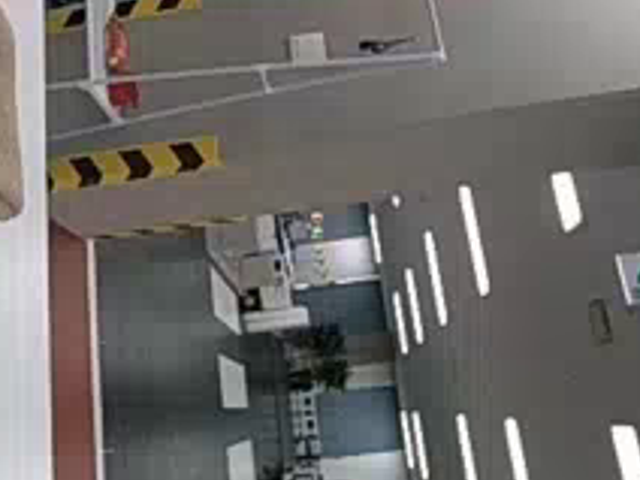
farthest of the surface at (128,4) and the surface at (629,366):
the surface at (629,366)
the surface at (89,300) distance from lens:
3.15 meters
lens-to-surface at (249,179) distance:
2.54 meters
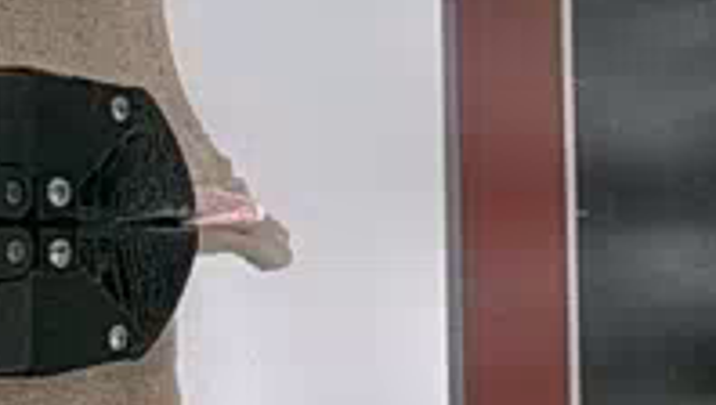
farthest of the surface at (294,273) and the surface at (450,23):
the surface at (450,23)
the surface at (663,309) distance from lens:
4.14 meters
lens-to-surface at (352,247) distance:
0.42 meters
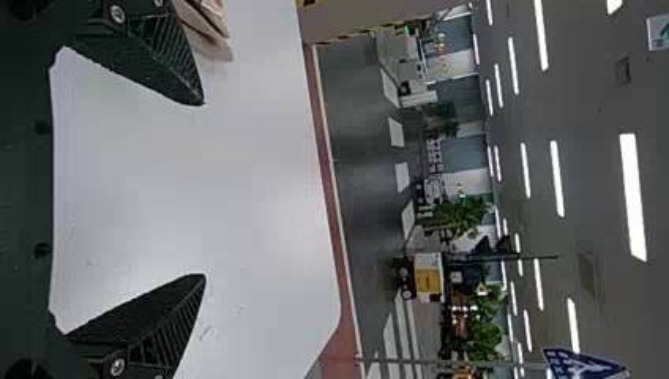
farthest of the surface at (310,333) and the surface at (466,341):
the surface at (466,341)
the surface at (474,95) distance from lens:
10.09 meters
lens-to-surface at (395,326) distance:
4.86 meters
